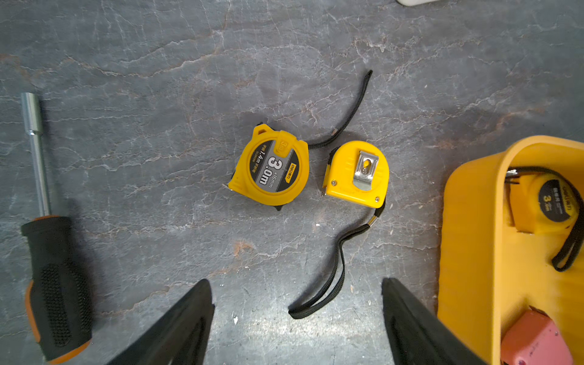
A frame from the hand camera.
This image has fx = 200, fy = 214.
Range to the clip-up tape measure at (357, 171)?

about 7.2 in

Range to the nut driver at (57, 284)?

about 5.7 in

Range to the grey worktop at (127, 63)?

about 7.5 in

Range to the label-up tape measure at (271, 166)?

about 6.5 in

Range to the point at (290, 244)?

about 7.6 in

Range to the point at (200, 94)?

about 7.7 in

